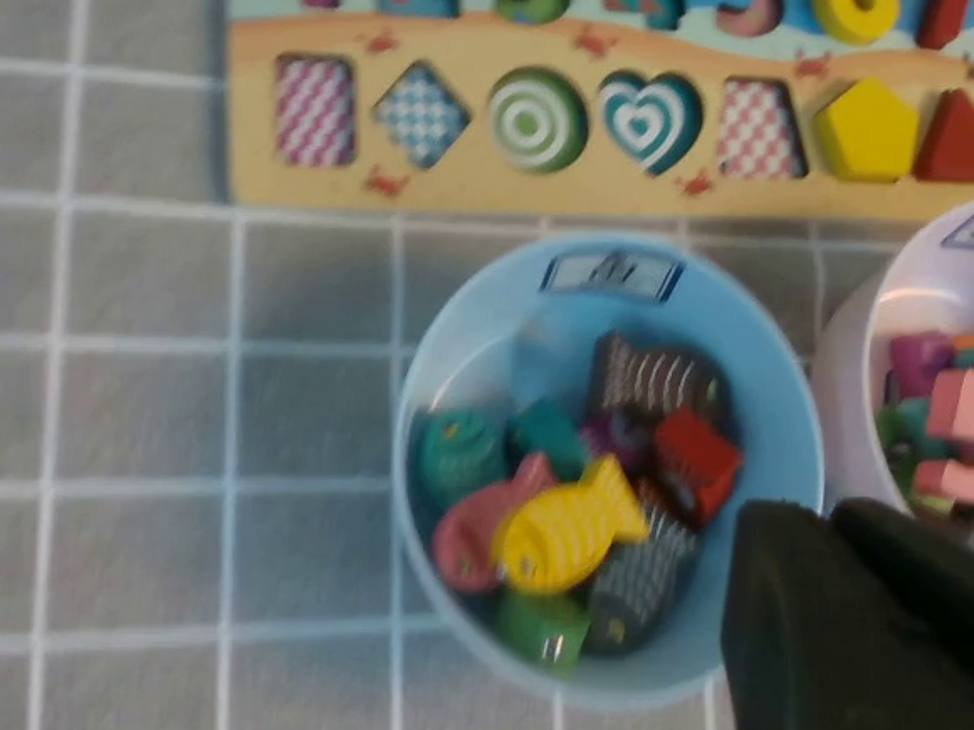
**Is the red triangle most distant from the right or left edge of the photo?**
left

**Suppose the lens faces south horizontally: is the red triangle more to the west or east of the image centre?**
west

